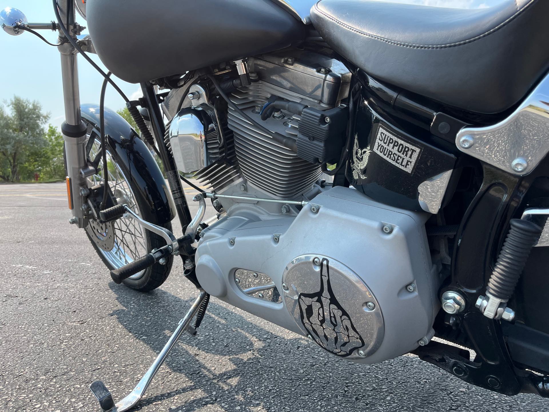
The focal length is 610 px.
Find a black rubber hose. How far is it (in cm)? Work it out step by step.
Pixel: (273, 134)
Edges: (207, 76), (296, 152)
Size in pixels = √((296 − 207)² + (152 − 76)²) = 117 px
True size ≈ 26.3 cm
Depth = focal length × true size ÷ size in pixels = 610 × 26.3 ÷ 117 = 137.1 cm
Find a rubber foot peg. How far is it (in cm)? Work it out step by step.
Pixel: (132, 268)
Edges: (112, 278), (153, 257)
Size in pixels = √((153 − 112)² + (278 − 257)²) = 46 px
True size ≈ 11.8 cm
Depth = focal length × true size ÷ size in pixels = 610 × 11.8 ÷ 46 = 156.5 cm
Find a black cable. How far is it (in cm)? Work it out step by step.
Pixel: (103, 143)
Edges: (103, 209), (107, 73)
Size in pixels = √((107 − 103)² + (209 − 73)²) = 136 px
True size ≈ 39.3 cm
Depth = focal length × true size ÷ size in pixels = 610 × 39.3 ÷ 136 = 176.3 cm
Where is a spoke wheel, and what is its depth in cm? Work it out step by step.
Pixel: (123, 230)
Edges: (90, 124), (146, 291)
Size in pixels = √((146 − 90)² + (291 − 124)²) = 176 px
True size ≈ 58.8 cm
Depth = focal length × true size ÷ size in pixels = 610 × 58.8 ÷ 176 = 203.8 cm
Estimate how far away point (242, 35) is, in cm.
130.3
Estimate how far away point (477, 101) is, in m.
1.094
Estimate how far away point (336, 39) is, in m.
1.236
